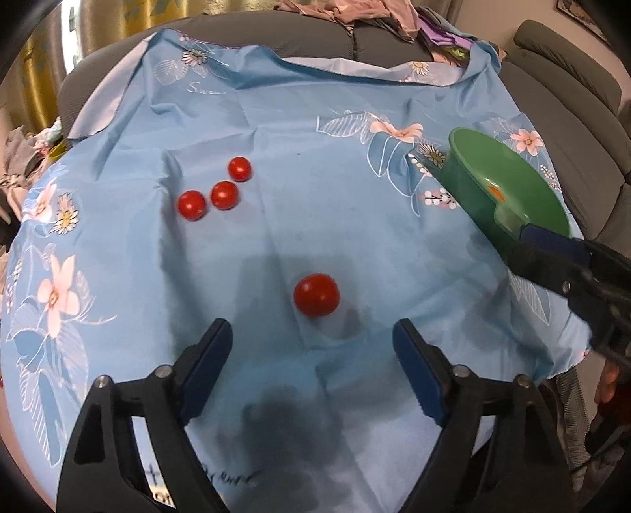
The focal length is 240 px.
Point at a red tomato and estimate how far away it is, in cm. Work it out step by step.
Pixel: (316, 294)
Opposite edges: (294, 301), (338, 290)
Size in the image = √((338 - 294)² + (301 - 290)²) = 45 px
True size ≈ 3.1 cm
Distance = focal length · true size / size in the image = 240 · 3.1 / 45 = 16.5 cm
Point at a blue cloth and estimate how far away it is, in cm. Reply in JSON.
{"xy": [312, 419], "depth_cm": 10.9}
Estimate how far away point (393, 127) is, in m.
0.343
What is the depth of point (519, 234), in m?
0.157
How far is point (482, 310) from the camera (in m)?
0.169
